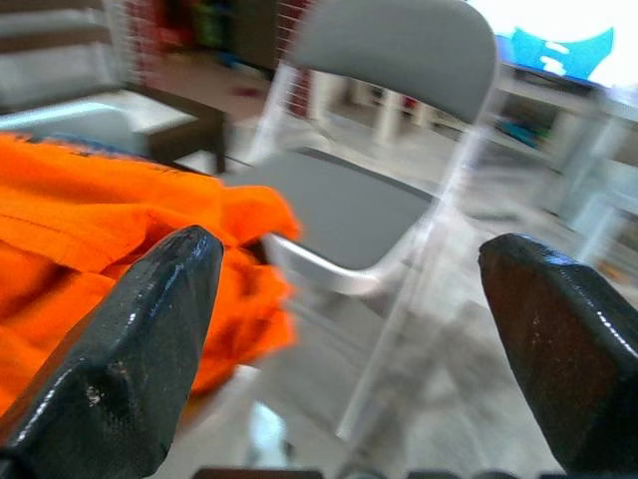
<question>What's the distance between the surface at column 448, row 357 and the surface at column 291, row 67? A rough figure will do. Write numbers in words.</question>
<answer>Seventy-seven centimetres</answer>
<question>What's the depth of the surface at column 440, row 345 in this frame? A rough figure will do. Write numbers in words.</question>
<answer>One hundred two centimetres</answer>
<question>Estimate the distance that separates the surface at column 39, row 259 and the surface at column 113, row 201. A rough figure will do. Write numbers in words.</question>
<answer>Seven centimetres</answer>
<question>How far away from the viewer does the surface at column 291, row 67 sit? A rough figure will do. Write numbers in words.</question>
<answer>Eighty-seven centimetres</answer>
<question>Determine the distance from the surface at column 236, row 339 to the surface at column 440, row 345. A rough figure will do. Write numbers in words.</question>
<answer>Eighty-seven centimetres</answer>
